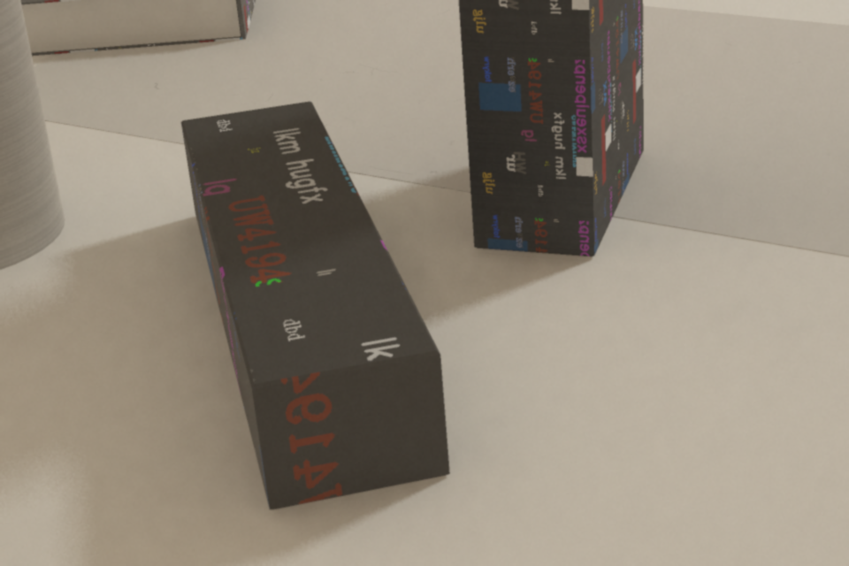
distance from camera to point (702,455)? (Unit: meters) 0.373 m
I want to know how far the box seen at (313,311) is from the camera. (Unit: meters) 0.378 m
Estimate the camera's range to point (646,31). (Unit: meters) 0.668 m
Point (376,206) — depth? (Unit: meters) 0.521 m
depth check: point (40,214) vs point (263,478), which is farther Point (40,214)
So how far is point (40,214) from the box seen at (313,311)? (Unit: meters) 0.166 m
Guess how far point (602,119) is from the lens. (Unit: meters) 0.467 m
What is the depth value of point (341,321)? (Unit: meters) 0.372 m
